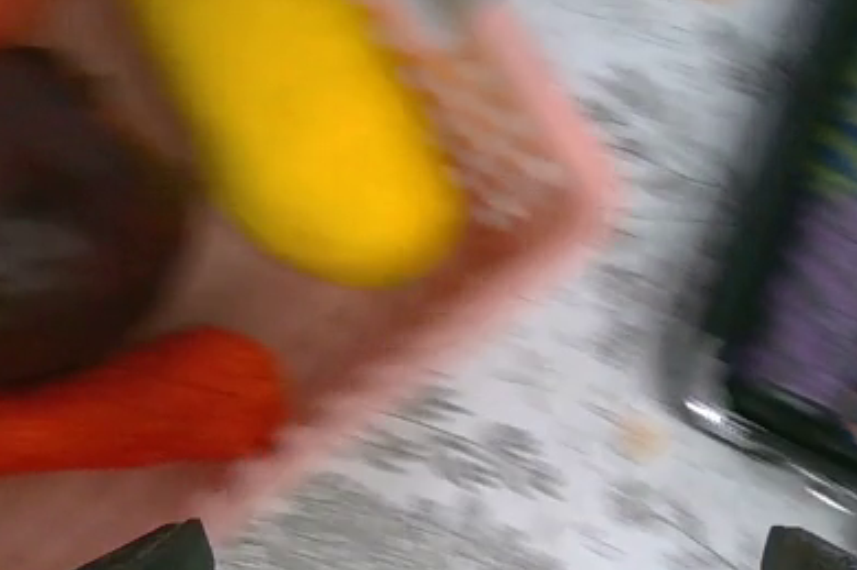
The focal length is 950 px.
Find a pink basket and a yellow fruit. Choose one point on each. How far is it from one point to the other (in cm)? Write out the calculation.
Pink basket: pixel (14, 529), depth ≈ 27.8 cm
Yellow fruit: pixel (300, 108), depth ≈ 24.7 cm
Gap across the image ≈ 14.5 cm
Depth gap = 27.8 - 24.7 = 3.1 cm
Distance = √(gap across the image² + depth gap²) = √(14.5² + 3.1²) = 14.8 cm
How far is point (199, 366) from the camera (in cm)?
26.1
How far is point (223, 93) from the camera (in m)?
0.25
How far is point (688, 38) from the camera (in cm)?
34.0
